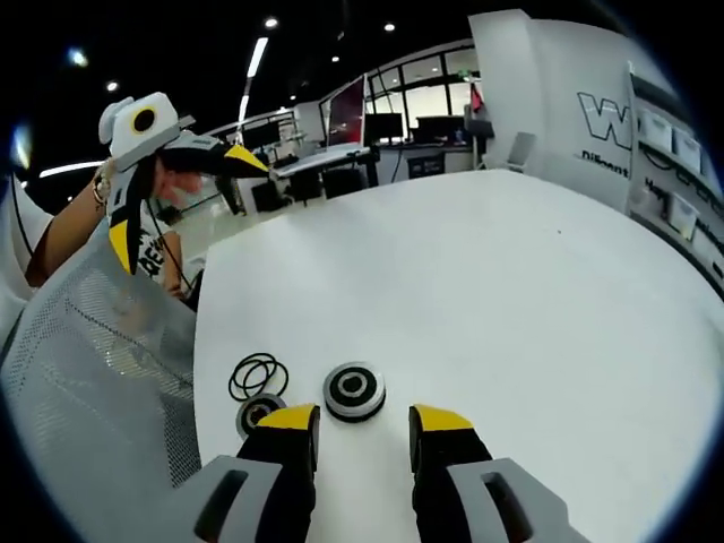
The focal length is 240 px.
Guess how far the point at (224, 125) is from the lens. Use meters. Number only.
3.63
I need the actual distance from the point at (310, 146) to the point at (437, 171), not the on-screen one. Use meters. Number only.
3.42
Report the depth value at the point at (510, 138). Use meters. Number only.
1.56
